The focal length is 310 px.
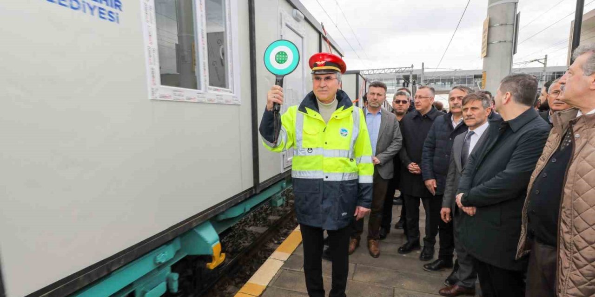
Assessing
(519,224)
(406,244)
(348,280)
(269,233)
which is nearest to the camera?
(519,224)

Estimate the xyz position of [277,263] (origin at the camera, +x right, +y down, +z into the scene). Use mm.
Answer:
(-207, 1209, 3271)

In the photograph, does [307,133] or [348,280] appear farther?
[348,280]

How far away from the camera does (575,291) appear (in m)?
1.35

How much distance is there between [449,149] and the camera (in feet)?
10.1

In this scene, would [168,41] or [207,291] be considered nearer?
[168,41]

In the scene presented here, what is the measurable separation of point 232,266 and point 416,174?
7.56 feet

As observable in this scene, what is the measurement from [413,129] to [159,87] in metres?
2.79

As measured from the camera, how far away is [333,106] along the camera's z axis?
90.3 inches

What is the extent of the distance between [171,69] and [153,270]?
1396 mm

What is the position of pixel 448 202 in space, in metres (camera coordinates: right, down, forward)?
(1.36, 0.48, 2.82)

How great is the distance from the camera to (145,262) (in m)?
1.98

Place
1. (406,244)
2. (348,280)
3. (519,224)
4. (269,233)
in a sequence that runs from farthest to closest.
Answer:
(269,233) → (406,244) → (348,280) → (519,224)

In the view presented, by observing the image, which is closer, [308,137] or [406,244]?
[308,137]

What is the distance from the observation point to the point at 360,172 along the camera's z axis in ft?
7.68

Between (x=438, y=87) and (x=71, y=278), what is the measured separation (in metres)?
59.3

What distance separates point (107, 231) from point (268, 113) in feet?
3.68

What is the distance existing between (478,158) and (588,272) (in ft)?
3.32

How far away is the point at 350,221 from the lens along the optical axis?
2.34 metres

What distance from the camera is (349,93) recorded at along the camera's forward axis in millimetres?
8828

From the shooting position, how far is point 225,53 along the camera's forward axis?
8.80 ft

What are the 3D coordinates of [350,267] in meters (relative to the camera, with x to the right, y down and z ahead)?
(0.55, 1.25, 3.27)

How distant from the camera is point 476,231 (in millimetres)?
2096
